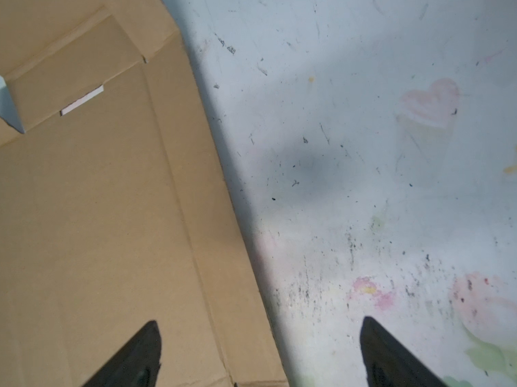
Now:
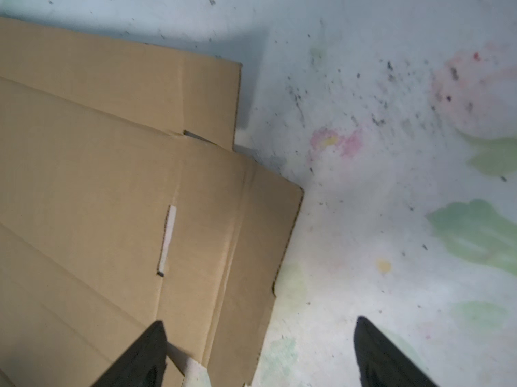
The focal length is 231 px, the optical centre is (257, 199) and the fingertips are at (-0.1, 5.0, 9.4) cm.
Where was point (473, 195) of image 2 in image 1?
[463, 376]
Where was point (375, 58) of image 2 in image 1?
[419, 247]
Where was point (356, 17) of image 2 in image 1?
[413, 212]
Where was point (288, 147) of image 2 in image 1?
[334, 279]
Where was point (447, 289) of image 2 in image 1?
out of view
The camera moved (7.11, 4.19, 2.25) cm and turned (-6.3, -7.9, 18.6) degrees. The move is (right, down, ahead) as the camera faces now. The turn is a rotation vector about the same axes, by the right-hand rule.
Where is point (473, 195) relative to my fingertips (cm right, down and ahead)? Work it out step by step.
Same point in image 1: (463, 376)
Lens distortion: small
With the camera's turn undone = (463, 376) rotated by (6.3, 7.9, -18.6) degrees = (561, 279)
Shift in x = 561 - 473 = 88 px
Pixels from centre = 561 - 257 = 304 px
Depth = (focal length · move right - pixels from centre · move ahead) / shift = (231 · 7.11 - 304 · 2.25) / 88 = (1642.41 - 684) / 88 = 958.41 / 88 = 10.9 cm
Right of the camera = (x - centre x) · depth / focal length = (473 - 257) · 10.9 / 231 = 10.2 cm
Down from the camera = (y - centre y) · depth / focal length = (195 - 199) · 10.9 / 231 = -0.2 cm
Offset = (right, down, depth) - fingertips = (10.2, -0.2, 10.9) - (-0.1, 5.0, 9.4) = (10.3, -5.2, 1.5) cm
Would closing now pinch that exact spot? no
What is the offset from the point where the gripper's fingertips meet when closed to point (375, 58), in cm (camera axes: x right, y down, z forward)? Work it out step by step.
Same point in image 1: (419, 247)
Lens distortion: small, but non-square pixels can throw off triangulation
Depth by eye ≈ 11.8 cm
Right of the camera ≈ 6.1 cm
Down from the camera ≈ -6.8 cm
Offset = (right, down, depth) - fingertips = (6.1, -6.8, 11.8) - (-0.1, 5.0, 9.4) = (6.2, -11.8, 2.4) cm
Would closing now pinch that exact spot? no
